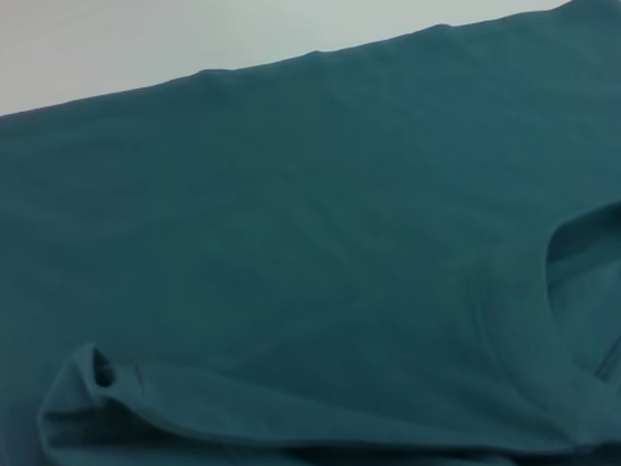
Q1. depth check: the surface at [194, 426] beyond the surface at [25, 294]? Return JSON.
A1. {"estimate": false}

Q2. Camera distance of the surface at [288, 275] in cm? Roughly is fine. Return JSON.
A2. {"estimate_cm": 36}

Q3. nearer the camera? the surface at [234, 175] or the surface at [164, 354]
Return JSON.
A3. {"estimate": "surface at [164, 354]"}

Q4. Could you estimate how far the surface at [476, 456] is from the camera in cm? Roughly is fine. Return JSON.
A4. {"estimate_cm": 28}

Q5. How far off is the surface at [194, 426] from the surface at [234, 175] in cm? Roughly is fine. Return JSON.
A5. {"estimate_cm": 17}

